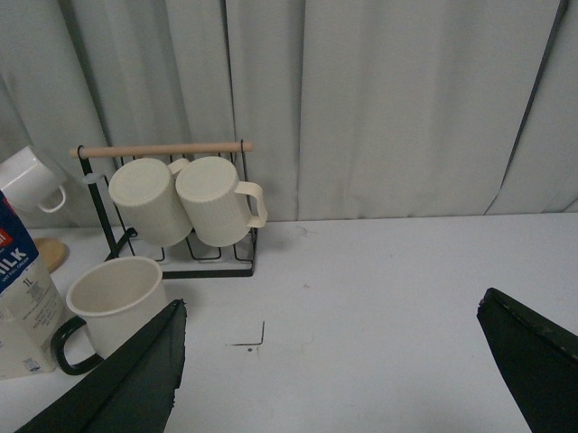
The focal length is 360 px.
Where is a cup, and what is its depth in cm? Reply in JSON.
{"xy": [211, 191], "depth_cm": 42.2}
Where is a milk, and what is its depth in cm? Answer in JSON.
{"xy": [31, 301], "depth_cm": 36.2}
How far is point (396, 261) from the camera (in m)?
0.545
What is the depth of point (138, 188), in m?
0.425
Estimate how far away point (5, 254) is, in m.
0.333
